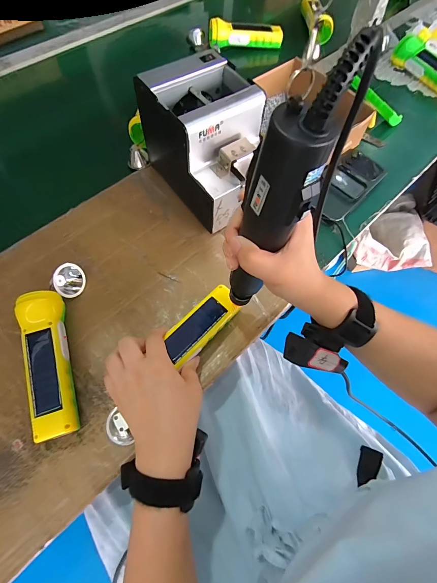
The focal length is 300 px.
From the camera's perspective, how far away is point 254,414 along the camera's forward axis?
388 mm

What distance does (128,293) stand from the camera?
1.337 ft

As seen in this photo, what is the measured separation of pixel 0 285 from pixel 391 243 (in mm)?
1256

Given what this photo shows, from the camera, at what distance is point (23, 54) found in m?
0.640

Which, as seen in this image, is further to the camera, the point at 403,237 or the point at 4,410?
the point at 403,237

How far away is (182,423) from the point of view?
283mm

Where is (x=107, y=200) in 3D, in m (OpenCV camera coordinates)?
(-0.176, -0.145, 0.471)

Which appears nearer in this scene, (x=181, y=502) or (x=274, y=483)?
(x=181, y=502)

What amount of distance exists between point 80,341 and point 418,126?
720mm

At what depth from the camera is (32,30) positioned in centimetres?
66.3

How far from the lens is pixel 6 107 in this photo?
0.810 metres

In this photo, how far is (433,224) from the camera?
3.479ft

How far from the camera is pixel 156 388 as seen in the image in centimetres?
28.2

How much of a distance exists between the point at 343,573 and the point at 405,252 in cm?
121.0

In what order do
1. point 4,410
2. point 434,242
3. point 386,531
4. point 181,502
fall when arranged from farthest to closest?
point 434,242 → point 4,410 → point 181,502 → point 386,531

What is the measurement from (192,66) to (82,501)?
0.538 metres

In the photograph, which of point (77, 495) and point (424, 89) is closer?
point (77, 495)

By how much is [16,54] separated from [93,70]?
1.075 feet

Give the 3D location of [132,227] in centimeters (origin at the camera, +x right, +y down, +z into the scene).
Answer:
(-13.1, -9.8, 45.5)

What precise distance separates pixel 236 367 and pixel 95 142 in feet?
3.182

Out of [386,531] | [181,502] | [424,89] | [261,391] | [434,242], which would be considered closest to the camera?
[386,531]

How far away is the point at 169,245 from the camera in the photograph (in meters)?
0.446

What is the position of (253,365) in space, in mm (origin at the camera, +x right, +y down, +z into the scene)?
(52, 110, 447)
